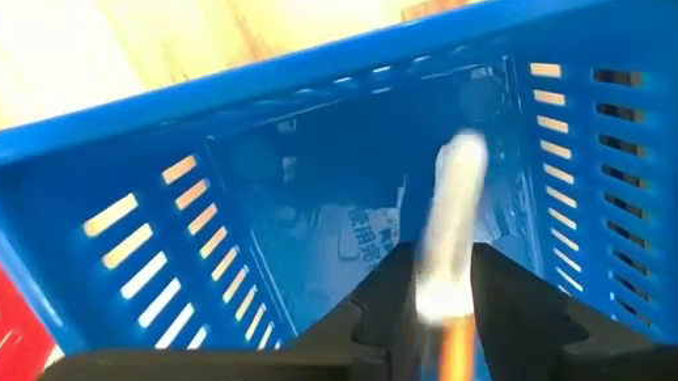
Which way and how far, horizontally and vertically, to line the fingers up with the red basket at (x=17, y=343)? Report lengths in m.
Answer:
left 0.099 m / down 0.013 m
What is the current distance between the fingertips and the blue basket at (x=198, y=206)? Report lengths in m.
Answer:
0.064 m
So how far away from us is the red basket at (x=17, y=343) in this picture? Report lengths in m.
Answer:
0.097 m
